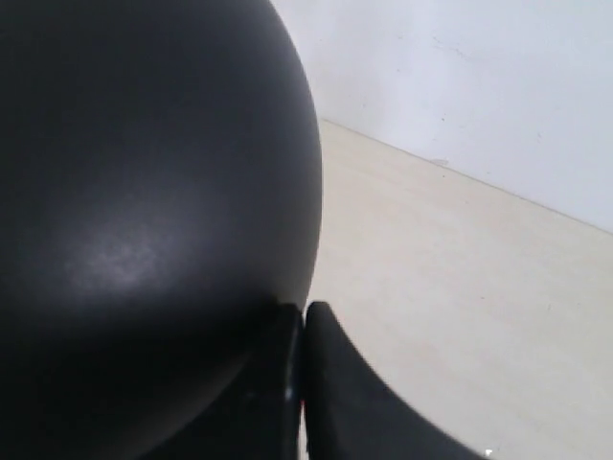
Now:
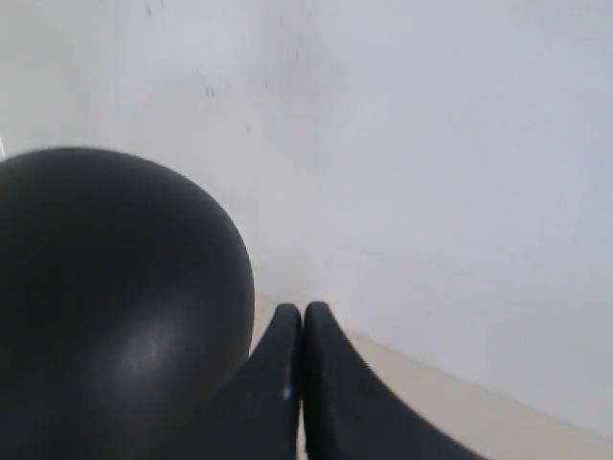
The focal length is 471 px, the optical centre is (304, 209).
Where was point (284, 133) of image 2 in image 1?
out of view
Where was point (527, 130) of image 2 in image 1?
out of view
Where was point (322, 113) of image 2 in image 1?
out of view
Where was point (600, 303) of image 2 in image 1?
out of view
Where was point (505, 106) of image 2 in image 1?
out of view
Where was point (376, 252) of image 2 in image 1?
[483, 63]
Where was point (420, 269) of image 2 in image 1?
[546, 88]
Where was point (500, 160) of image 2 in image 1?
out of view
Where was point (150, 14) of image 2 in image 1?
out of view
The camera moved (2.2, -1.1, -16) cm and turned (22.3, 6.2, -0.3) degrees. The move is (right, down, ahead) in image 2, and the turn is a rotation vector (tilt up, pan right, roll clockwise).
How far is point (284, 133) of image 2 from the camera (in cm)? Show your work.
In image 1: out of view, so can't triangulate
Estimated depth ≈ 64.6 cm
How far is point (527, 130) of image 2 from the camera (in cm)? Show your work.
In image 1: out of view, so can't triangulate
Estimated depth ≈ 50.3 cm
